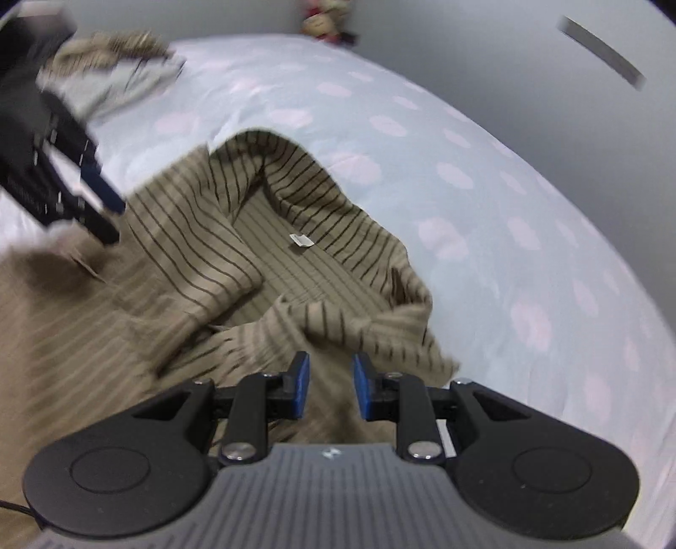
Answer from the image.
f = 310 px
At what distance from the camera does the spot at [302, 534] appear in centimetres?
3.6
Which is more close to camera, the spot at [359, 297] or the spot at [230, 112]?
spot at [359, 297]
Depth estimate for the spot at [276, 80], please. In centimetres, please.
48.8
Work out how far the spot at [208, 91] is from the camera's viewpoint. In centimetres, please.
42.1
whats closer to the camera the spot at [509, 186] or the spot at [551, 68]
spot at [509, 186]
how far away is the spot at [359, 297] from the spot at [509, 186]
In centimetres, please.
42.0
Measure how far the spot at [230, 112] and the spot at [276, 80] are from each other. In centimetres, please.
16.3
